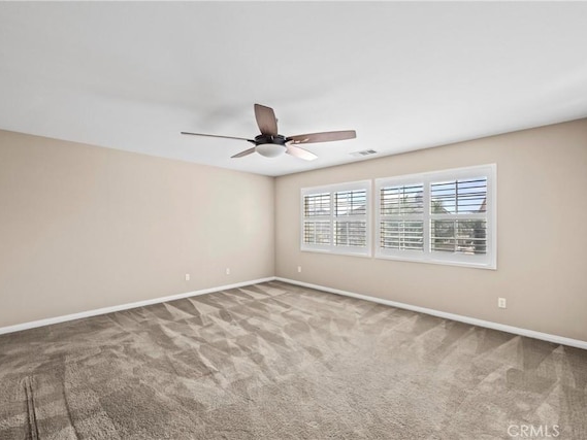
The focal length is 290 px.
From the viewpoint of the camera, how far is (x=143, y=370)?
269cm

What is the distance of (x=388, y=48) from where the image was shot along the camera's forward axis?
1.94m

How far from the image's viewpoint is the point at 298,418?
2035 mm

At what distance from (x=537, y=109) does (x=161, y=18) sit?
350 cm

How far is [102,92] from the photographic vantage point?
2.57 metres

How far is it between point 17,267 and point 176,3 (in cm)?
402

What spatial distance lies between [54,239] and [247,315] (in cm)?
284

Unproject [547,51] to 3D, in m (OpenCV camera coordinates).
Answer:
(1.71, -1.14, 1.96)

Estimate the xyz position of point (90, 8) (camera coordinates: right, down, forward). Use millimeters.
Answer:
(-1094, -1137, 1559)

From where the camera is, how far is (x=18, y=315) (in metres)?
3.68

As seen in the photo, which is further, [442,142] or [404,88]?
[442,142]

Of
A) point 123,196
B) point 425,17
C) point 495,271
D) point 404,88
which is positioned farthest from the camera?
point 123,196

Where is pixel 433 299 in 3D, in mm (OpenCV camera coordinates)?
(2073, 1176, 4288)

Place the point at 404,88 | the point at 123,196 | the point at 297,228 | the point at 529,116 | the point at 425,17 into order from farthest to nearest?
the point at 297,228
the point at 123,196
the point at 529,116
the point at 404,88
the point at 425,17

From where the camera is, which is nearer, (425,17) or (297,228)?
(425,17)

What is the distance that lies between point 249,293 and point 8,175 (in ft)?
12.7

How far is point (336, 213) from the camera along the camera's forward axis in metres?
5.73

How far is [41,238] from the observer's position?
386cm

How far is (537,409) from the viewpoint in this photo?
6.97 feet

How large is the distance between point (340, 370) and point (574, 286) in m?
2.79

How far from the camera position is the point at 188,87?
2.46 meters

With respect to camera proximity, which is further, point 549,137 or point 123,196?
point 123,196

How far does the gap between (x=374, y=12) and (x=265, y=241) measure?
17.9ft
